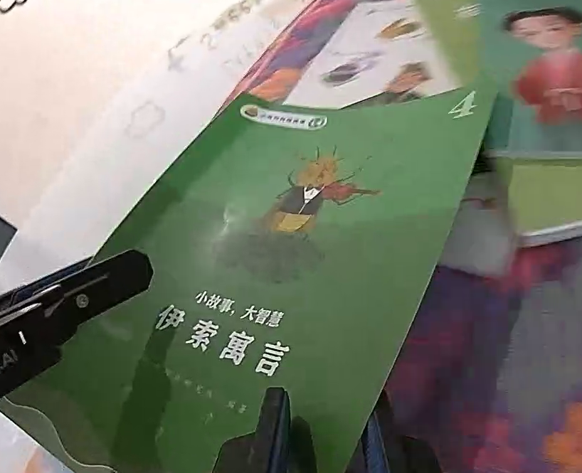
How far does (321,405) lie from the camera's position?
0.385 ft

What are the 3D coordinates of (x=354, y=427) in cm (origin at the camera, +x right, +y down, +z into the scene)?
(1.7, 5.1, 10.8)

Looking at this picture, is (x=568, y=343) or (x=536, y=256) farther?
(x=536, y=256)

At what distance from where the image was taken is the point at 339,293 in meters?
0.138

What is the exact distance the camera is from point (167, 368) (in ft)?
0.463

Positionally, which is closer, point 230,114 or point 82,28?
point 230,114

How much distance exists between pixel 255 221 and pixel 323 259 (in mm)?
36

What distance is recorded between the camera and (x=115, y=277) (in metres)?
0.138

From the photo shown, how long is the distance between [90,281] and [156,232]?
5.5 cm

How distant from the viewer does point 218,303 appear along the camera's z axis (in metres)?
0.152

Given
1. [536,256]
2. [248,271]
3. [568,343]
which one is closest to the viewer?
[568,343]

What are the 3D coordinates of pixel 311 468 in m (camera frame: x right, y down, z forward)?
(0.005, 0.061, 0.105)

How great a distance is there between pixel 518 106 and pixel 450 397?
0.124m

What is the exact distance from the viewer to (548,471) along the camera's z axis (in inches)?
3.72

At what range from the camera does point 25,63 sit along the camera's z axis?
1143mm

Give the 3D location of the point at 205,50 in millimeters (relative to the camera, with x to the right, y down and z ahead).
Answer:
(-99, -215, 465)

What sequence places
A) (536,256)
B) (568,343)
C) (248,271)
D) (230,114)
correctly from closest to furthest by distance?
(568,343)
(536,256)
(248,271)
(230,114)

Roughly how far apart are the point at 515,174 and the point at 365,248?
0.066 meters

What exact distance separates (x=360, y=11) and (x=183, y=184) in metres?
0.206

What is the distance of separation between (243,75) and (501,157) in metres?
0.255

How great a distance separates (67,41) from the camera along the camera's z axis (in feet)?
4.007

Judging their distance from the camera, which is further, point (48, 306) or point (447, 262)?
point (447, 262)

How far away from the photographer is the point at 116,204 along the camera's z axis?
0.342m
